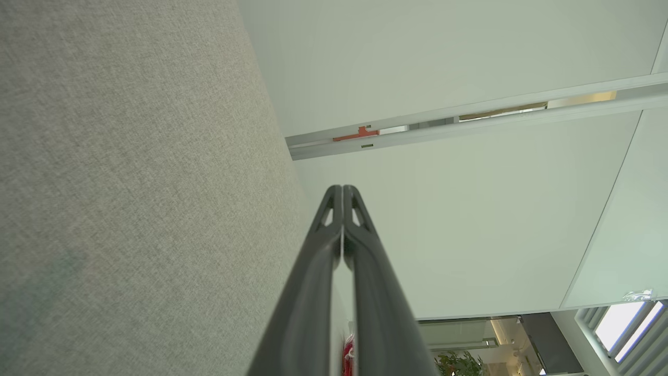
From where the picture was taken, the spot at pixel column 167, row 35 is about 0.200m away.
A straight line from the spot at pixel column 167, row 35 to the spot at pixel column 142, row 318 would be 0.209m long.
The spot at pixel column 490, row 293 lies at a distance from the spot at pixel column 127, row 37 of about 1.355m.
